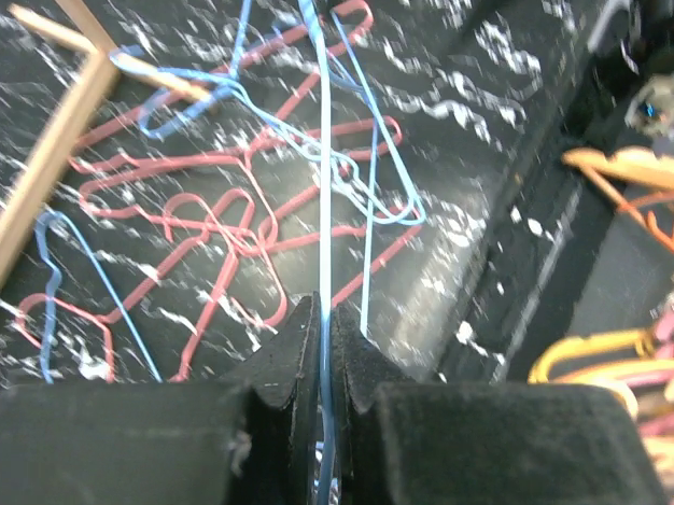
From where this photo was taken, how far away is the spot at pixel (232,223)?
51.1 centimeters
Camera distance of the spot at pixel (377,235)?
51.7 centimeters
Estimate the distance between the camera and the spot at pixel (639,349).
50.8 centimeters
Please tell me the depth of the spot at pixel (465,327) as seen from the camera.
50.9 centimeters
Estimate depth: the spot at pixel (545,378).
49.0 centimeters
